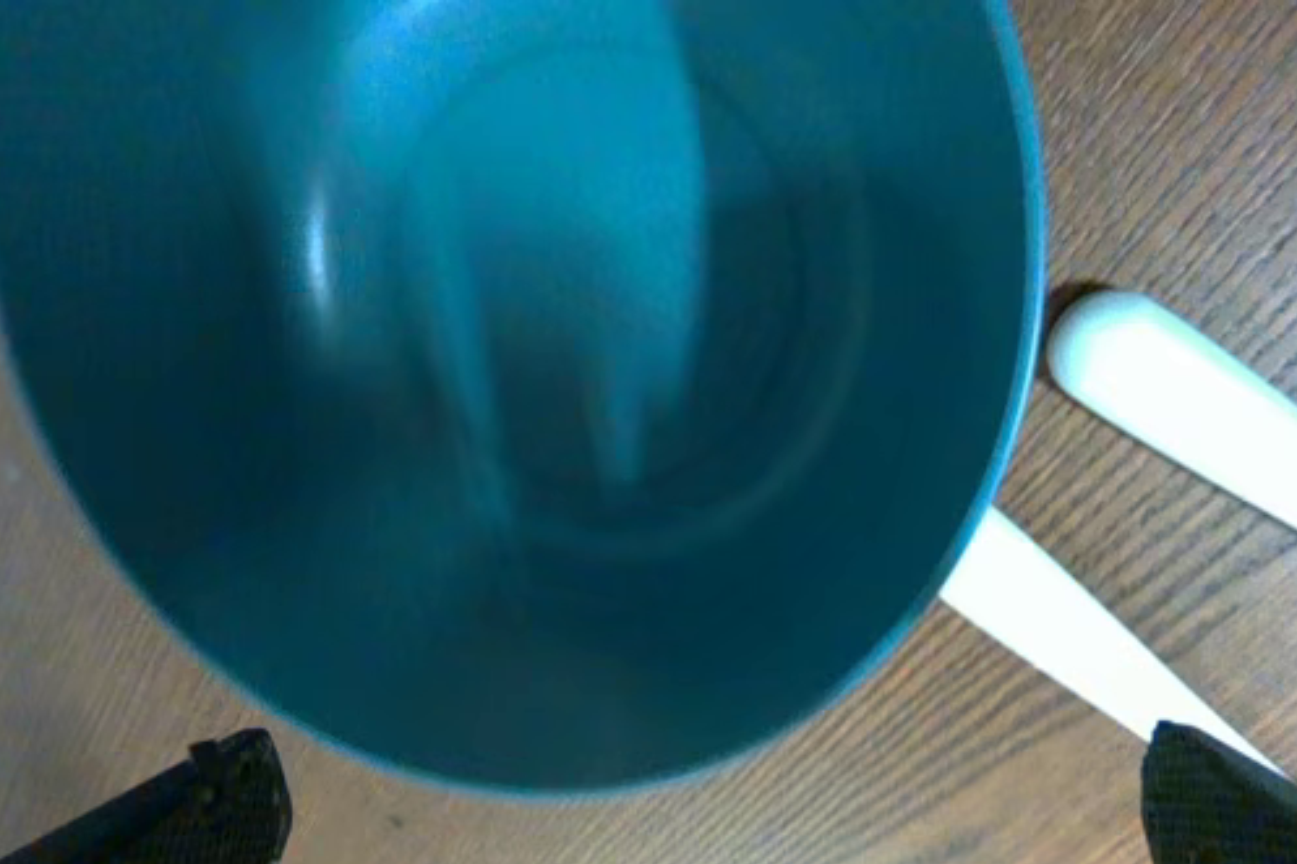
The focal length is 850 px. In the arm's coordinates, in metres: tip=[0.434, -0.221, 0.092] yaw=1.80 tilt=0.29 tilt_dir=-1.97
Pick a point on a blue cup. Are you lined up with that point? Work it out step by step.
Blue cup: pixel (523, 291)
Going straight down, the gripper lands at: (776, 572)
Offset right in the image ≈ -0.063 m
Offset up in the image ≈ 0.048 m
Image right, in the arm's axes = (cos(yaw), sin(yaw)) = (cos(1.80), sin(1.80)) = (-0.227, 0.974)
Image up, in the arm's axes = (-sin(yaw), cos(yaw)) = (-0.974, -0.227)
Move = offset right · image right + offset up · image up = -0.063 · (-0.227, 0.974) + 0.048 · (-0.974, -0.227) = (-0.032, -0.072) m
Goal = tip + move = (0.434, -0.221) + (-0.032, -0.072) = (0.402, -0.293) m
Distance to move = √((-0.032)² + (-0.072)²) = 0.079 m
Lined up (within 0.02 m)? 0.079 ≥ 0.02, so no
